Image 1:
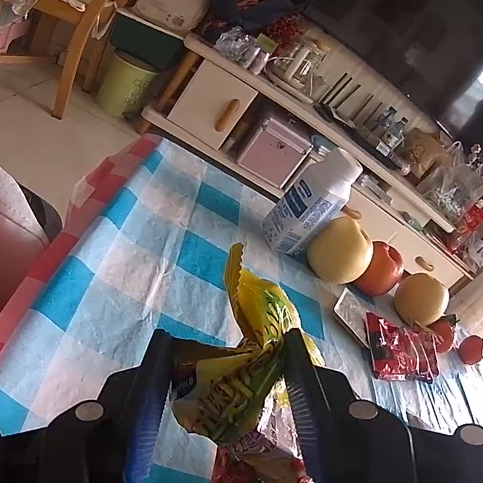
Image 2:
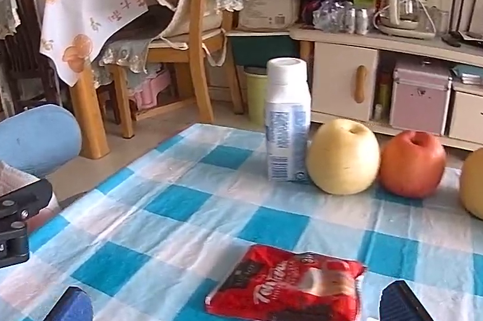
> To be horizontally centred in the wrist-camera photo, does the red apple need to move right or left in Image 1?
Left
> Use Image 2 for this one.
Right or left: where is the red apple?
Right
